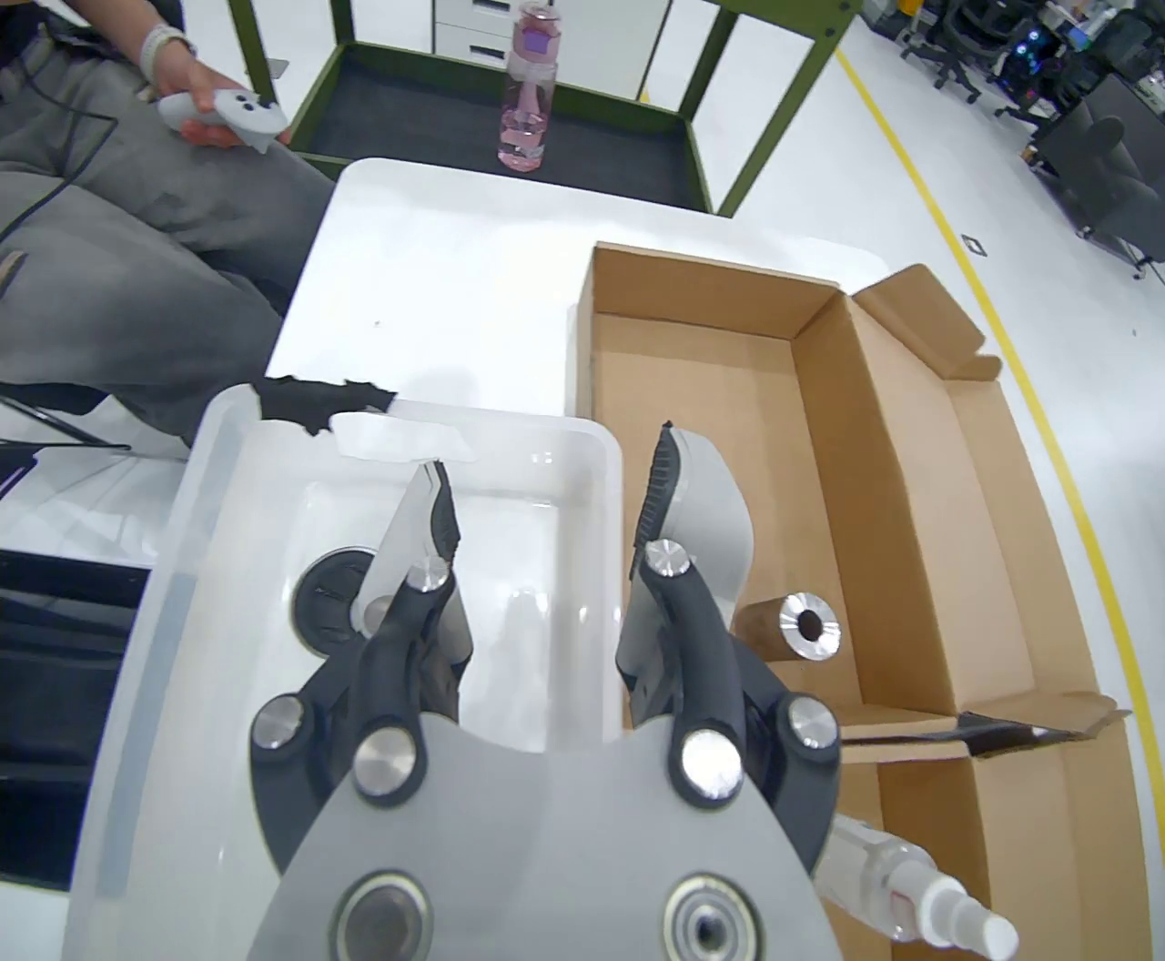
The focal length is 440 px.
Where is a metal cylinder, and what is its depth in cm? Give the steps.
Pixel: (795, 625)
Endpoints: (787, 595), (788, 660)
Span in the image = √((788 - 787)² + (660 - 595)²) = 65 px
True span ≈ 3.7 cm
Depth = focal length · true span / span in the image = 440 · 3.7 / 65 = 25.0 cm
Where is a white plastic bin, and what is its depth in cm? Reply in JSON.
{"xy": [176, 872], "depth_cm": 19.9}
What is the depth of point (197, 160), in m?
0.453
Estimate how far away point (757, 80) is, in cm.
200.2
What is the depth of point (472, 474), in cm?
28.1
